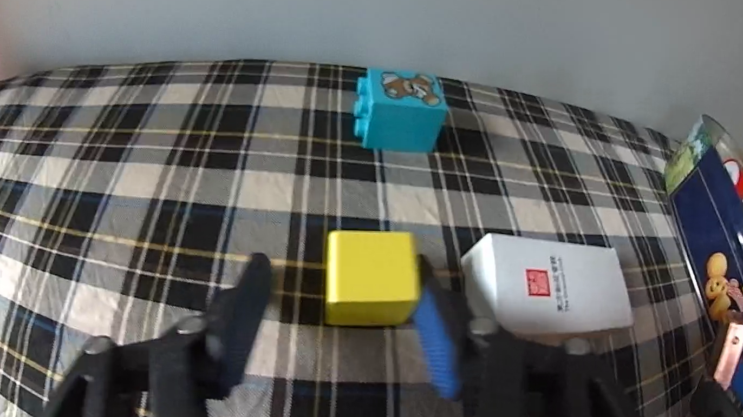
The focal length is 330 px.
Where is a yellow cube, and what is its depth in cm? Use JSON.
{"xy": [371, 277], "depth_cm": 10.1}
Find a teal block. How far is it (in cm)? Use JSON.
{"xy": [401, 108], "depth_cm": 15.1}
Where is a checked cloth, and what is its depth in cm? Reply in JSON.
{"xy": [94, 199], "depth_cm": 13.3}
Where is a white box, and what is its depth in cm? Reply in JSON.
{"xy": [533, 287], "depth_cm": 10.0}
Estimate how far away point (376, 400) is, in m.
0.095
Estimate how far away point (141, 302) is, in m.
0.107
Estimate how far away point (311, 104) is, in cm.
18.9
